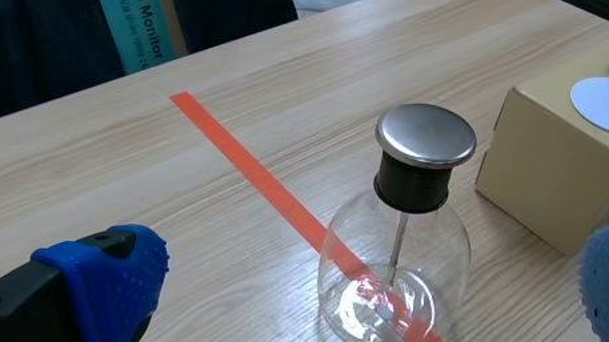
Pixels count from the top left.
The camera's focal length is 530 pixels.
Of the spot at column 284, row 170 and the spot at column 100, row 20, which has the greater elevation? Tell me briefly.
The spot at column 100, row 20 is higher.
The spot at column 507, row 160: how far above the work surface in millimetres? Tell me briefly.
Its height is 45 mm.
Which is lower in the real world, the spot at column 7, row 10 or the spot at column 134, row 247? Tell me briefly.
The spot at column 7, row 10 is lower.
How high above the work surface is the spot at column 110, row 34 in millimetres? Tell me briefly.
It's 17 mm up.
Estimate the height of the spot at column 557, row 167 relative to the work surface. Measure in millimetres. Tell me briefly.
Its height is 66 mm.
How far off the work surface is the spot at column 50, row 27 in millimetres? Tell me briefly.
It's 47 mm up.
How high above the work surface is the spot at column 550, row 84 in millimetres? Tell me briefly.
It's 105 mm up.
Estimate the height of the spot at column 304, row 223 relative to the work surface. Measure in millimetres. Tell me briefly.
It's 0 mm up.
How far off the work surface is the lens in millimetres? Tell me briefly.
It's 311 mm up.
